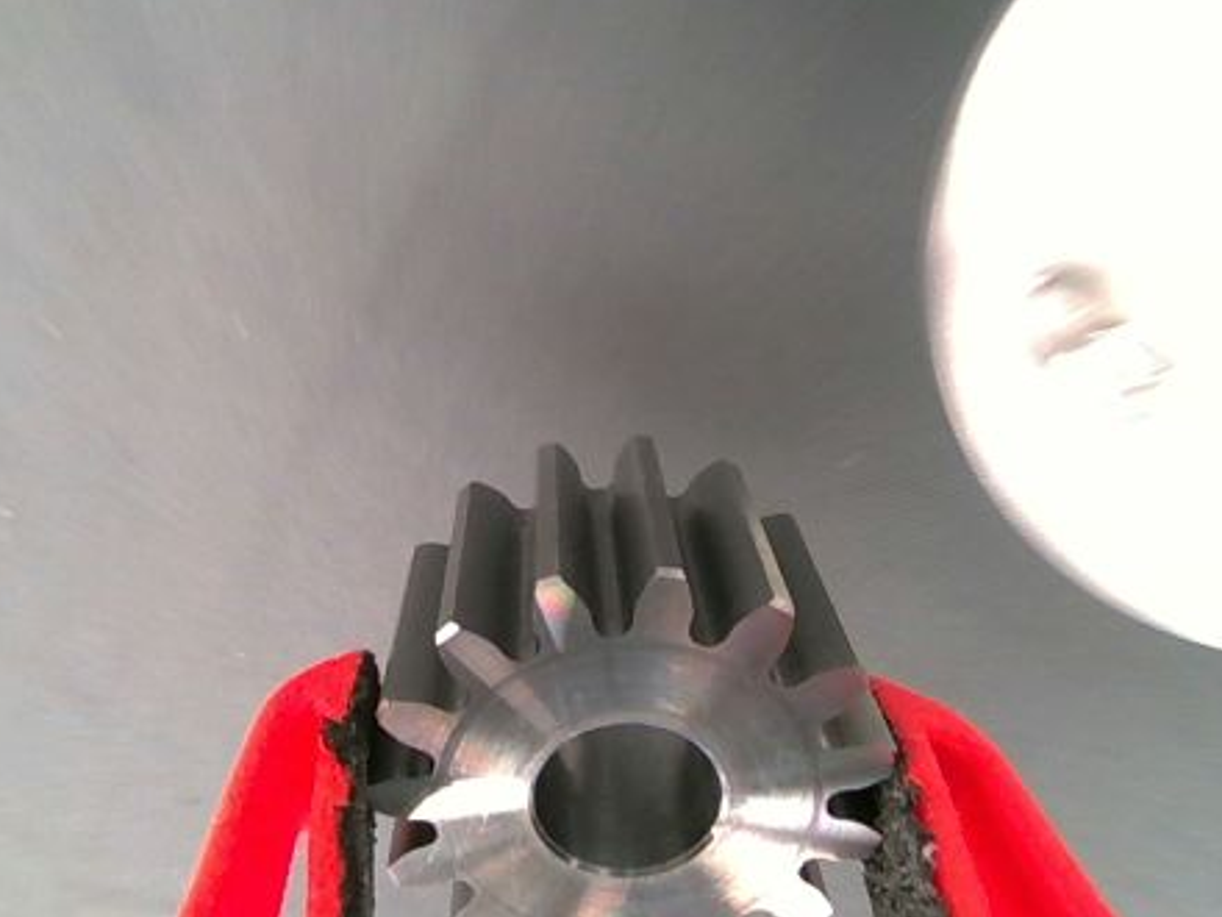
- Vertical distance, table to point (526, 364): 0 mm
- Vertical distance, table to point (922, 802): 92 mm
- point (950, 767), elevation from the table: 89 mm
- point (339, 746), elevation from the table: 92 mm
